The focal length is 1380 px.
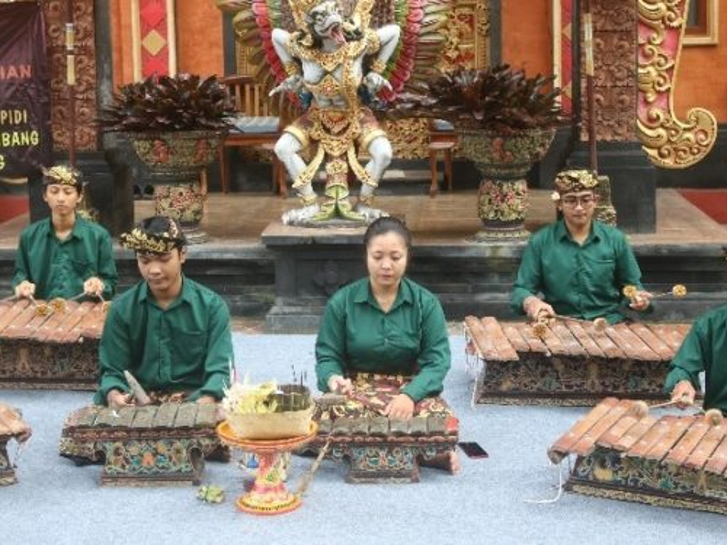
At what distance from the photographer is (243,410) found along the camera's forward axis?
4.78 metres

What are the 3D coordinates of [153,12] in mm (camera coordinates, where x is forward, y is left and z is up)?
(11844, 1819, 2255)

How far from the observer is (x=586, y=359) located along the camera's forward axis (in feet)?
21.5

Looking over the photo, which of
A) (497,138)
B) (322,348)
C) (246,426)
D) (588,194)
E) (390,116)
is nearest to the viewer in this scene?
(246,426)

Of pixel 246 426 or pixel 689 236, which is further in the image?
pixel 689 236

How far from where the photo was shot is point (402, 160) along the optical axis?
1195cm

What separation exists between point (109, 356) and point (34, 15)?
13.6ft

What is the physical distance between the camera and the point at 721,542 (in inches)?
191

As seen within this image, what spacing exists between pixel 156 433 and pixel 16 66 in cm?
458

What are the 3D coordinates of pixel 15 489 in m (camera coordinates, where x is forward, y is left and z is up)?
(5.47, 1.40, -0.87)

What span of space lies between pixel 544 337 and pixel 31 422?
247 centimetres

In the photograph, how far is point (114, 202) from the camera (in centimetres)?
946

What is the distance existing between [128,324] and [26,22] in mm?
4112

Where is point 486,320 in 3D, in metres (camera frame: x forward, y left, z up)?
(6.91, -0.61, -0.24)

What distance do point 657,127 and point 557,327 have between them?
112 inches

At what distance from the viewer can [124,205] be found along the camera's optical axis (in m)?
9.62

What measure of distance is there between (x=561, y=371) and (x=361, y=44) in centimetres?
268

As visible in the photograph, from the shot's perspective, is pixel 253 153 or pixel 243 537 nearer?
pixel 243 537

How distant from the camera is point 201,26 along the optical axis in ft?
39.3

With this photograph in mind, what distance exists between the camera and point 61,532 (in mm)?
4986

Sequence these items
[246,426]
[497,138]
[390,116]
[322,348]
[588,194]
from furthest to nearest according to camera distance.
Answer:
[390,116] → [497,138] → [588,194] → [322,348] → [246,426]

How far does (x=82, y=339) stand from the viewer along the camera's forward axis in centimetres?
664

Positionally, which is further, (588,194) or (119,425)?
(588,194)
